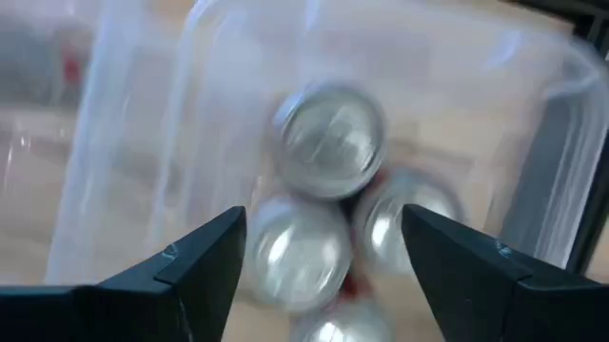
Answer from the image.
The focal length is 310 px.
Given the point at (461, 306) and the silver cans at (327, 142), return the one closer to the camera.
point at (461, 306)

